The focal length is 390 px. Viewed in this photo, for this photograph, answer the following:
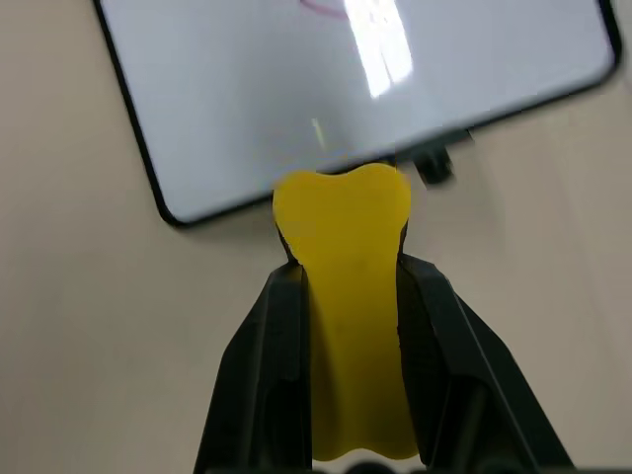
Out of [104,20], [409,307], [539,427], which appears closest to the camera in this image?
[539,427]

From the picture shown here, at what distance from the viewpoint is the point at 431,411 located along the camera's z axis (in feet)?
0.220

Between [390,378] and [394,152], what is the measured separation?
10.3 cm

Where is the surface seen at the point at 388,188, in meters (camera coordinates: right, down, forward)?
(0.018, -0.012, 0.093)

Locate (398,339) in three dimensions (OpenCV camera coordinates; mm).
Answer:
(19, 23, 86)

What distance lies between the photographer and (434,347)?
6.5cm

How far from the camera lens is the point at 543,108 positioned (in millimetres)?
152

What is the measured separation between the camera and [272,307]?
0.074 metres

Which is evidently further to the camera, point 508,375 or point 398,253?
point 398,253

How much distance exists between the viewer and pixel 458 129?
0.155 m

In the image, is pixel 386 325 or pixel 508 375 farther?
pixel 386 325

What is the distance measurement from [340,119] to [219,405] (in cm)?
13.2

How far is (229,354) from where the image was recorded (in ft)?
0.219

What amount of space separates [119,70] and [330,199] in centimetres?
13.7

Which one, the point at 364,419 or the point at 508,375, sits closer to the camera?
the point at 508,375

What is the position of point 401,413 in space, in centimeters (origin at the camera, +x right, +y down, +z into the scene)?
(1.9, 3.8, 8.3)

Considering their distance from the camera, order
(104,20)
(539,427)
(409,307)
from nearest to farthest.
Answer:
(539,427)
(409,307)
(104,20)

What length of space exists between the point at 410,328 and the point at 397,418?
21 mm

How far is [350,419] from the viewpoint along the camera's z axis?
0.084 m

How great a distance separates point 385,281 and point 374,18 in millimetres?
123

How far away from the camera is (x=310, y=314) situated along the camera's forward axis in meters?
0.087

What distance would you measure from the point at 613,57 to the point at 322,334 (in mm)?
148

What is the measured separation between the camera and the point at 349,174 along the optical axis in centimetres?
9.3
